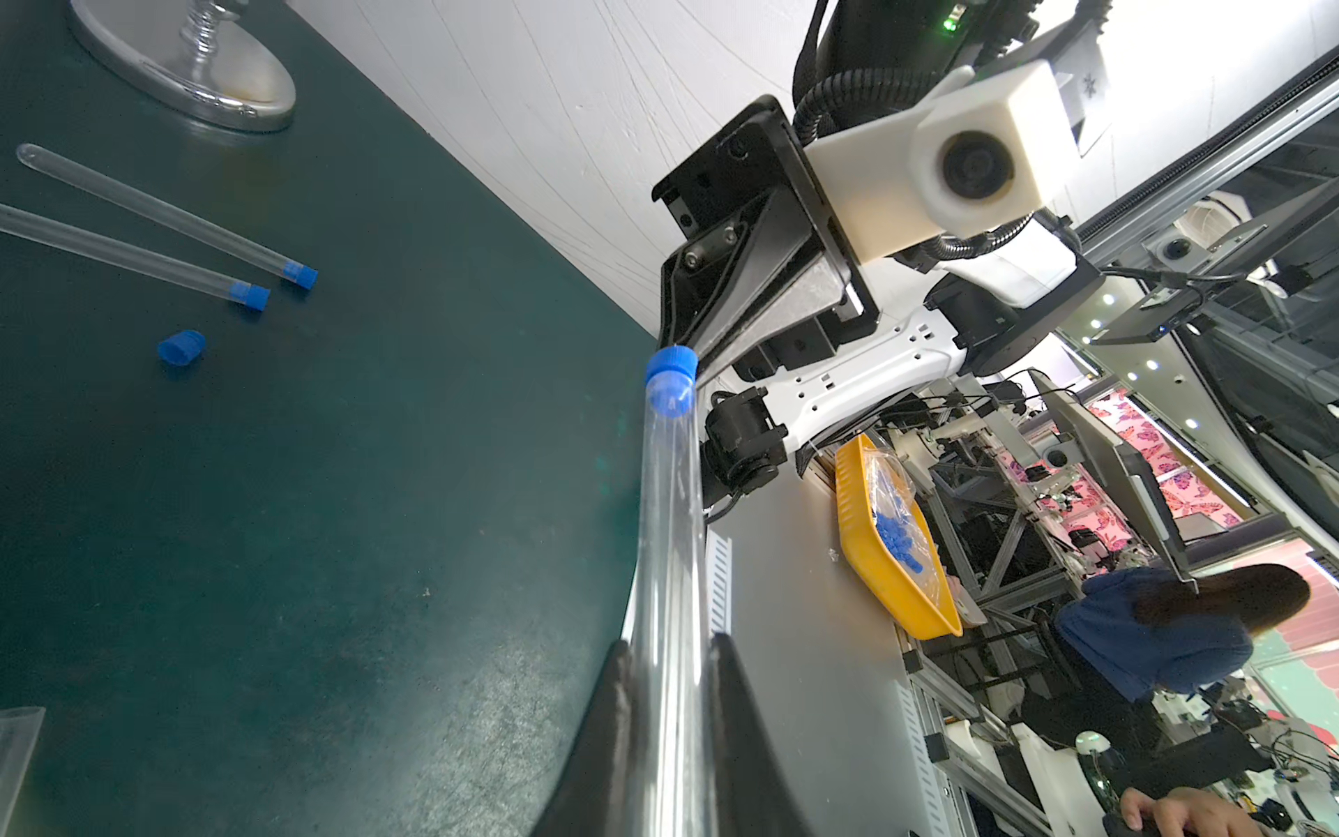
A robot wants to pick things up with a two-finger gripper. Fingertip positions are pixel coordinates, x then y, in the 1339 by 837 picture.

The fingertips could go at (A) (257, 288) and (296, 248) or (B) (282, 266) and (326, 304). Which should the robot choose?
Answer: A

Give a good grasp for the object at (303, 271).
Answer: [[258, 282], [310, 263]]

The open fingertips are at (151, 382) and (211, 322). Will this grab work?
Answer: Yes

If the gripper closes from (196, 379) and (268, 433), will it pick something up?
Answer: No

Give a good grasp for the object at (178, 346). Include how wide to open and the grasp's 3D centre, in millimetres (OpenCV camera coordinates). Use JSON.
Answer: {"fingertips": [[157, 331], [215, 371]], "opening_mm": 37, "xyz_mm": [-303, -31, 299]}

